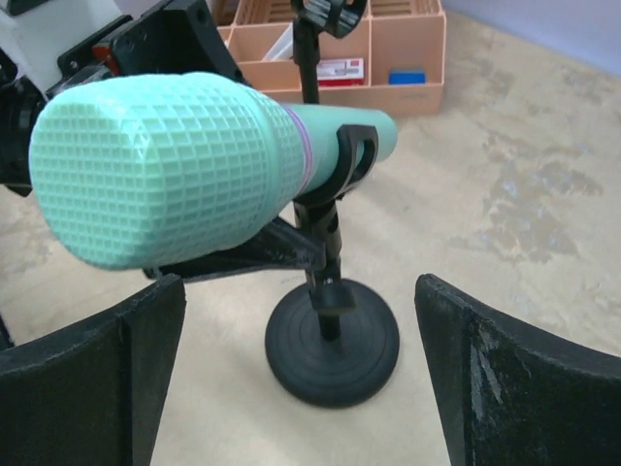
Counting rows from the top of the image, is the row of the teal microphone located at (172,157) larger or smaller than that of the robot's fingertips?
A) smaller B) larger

A)

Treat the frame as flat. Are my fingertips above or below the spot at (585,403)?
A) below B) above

B)

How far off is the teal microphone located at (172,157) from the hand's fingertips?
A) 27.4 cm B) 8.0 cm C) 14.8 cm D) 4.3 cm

B)

